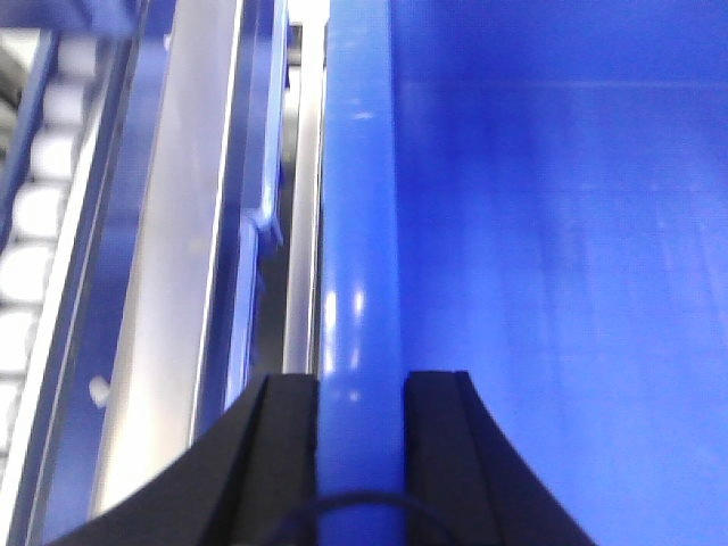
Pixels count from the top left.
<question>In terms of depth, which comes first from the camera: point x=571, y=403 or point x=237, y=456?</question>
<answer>Of point x=571, y=403 and point x=237, y=456, nearest the camera position is point x=237, y=456.</answer>
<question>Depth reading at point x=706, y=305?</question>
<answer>Point x=706, y=305 is at a depth of 29.0 cm.</answer>
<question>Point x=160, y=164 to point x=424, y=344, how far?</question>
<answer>The actual distance between point x=160, y=164 and point x=424, y=344 is close to 16.1 cm.</answer>
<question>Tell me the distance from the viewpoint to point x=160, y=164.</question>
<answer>The z-distance from the camera to point x=160, y=164 is 28.8 cm.</answer>
